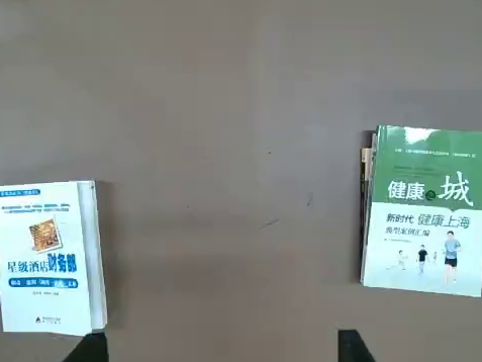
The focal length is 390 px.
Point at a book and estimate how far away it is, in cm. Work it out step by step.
Location: (45, 223)
Edge pixels: (41, 184), (55, 333)
Size in the image = √((55 − 41)² + (333 − 184)²) = 150 px
Real size ≈ 23.3 cm
Depth = focal length × real size / size in the image = 390 × 23.3 / 150 = 60.6 cm
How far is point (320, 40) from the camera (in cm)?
60.2
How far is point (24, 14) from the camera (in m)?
0.620
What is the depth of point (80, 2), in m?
0.615
